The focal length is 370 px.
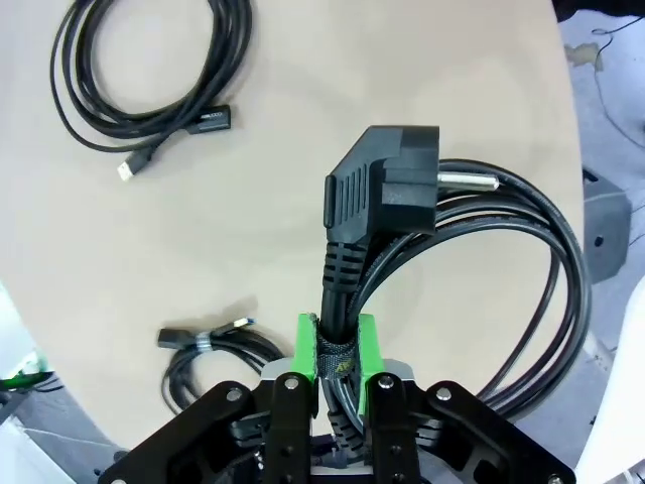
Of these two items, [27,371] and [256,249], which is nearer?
[256,249]

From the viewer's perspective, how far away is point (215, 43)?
21.0 centimetres

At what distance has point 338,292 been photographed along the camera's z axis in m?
0.131

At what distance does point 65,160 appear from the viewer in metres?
0.250

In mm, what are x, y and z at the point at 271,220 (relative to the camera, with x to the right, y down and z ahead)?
(-39, -22, 270)

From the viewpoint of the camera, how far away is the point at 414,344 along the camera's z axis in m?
0.316

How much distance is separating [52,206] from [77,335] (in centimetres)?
14.5

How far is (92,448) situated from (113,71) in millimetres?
2383

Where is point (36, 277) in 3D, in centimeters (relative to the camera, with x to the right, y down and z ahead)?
(-29.9, 2.9, 29.7)

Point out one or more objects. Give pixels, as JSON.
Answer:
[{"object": "coiled black power cable", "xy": [475, 282]}]

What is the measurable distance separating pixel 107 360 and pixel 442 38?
1.410ft

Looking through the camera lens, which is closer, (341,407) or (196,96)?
(341,407)

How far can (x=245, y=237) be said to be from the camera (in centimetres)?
27.6

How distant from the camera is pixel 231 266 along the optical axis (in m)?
0.286

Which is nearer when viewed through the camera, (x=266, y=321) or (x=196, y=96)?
(x=196, y=96)

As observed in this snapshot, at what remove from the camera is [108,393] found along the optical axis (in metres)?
0.357

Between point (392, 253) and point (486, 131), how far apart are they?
0.166 metres

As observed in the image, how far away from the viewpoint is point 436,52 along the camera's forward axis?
0.717 feet
